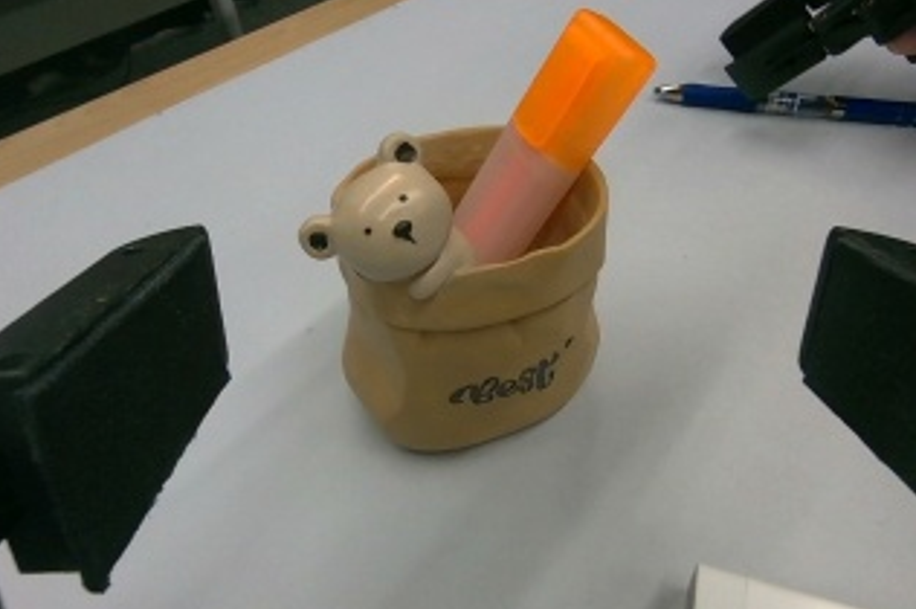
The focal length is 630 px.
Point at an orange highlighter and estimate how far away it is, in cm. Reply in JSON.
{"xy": [595, 71], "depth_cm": 16.0}
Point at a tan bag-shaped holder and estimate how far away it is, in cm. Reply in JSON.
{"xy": [468, 361], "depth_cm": 17.3}
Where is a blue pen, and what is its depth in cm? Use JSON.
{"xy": [839, 108], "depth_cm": 32.5}
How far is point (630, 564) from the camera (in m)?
0.178
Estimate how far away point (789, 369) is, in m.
0.221
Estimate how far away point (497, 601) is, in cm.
17.3
